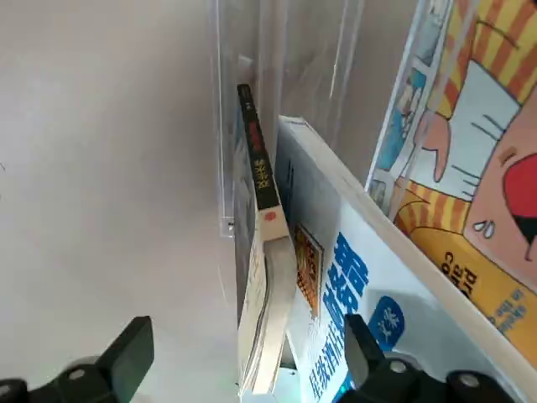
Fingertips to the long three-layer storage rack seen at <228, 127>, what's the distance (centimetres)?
22.6 cm

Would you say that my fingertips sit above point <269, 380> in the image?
yes

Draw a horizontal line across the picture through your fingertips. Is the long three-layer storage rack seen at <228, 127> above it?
yes

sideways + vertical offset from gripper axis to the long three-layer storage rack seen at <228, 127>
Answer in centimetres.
3.4 cm left and 11.1 cm up

